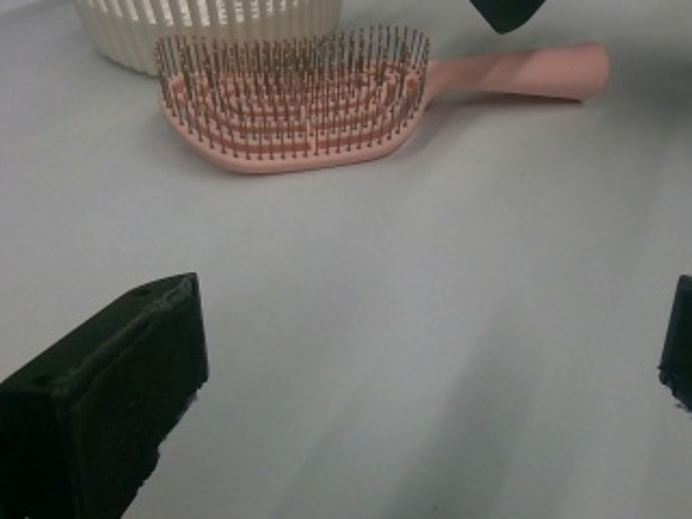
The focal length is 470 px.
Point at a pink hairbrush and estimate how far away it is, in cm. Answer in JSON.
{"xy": [290, 104], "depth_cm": 21.9}
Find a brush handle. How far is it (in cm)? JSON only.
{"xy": [561, 72], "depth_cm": 24.5}
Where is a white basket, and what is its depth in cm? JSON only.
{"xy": [126, 24], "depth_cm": 21.3}
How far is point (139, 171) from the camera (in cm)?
19.8
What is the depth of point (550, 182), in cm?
22.4
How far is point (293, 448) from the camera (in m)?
0.136
